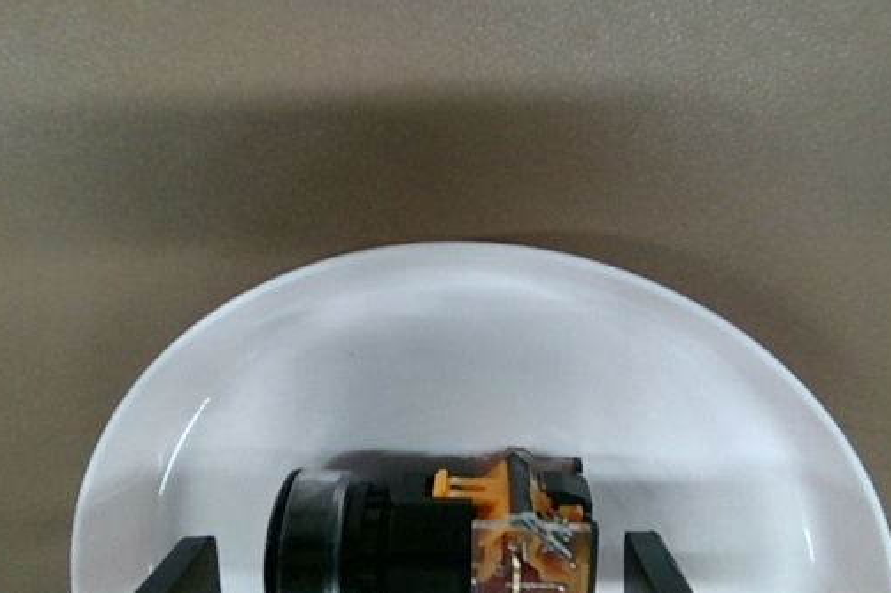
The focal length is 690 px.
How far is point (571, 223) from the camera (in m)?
0.14
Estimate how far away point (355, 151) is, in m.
0.14
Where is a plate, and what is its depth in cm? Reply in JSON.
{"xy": [413, 347], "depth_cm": 15.1}
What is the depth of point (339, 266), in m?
0.13
